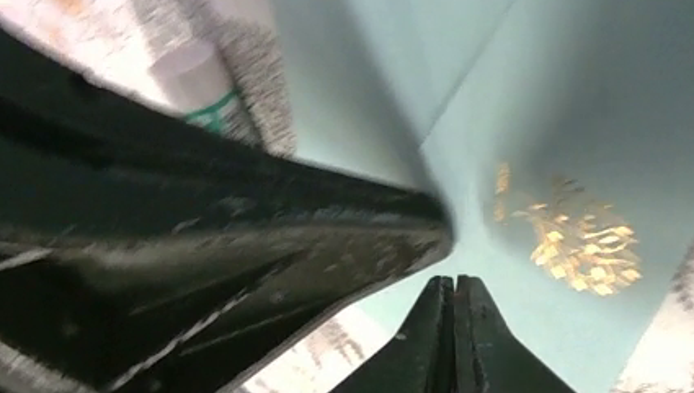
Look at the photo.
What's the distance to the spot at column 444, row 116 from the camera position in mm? Looks like 149 millimetres.
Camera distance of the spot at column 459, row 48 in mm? Somewhere near 132 millimetres.
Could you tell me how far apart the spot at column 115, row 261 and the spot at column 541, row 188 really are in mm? Roughly 83 millimetres in a straight line.
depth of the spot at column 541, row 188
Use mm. 138 millimetres, roughly.
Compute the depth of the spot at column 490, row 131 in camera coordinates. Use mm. 140 millimetres, roughly.
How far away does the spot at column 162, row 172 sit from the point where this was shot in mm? The camera is 140 millimetres from the spot at column 162, row 172.
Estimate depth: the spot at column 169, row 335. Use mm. Looks like 151 millimetres.
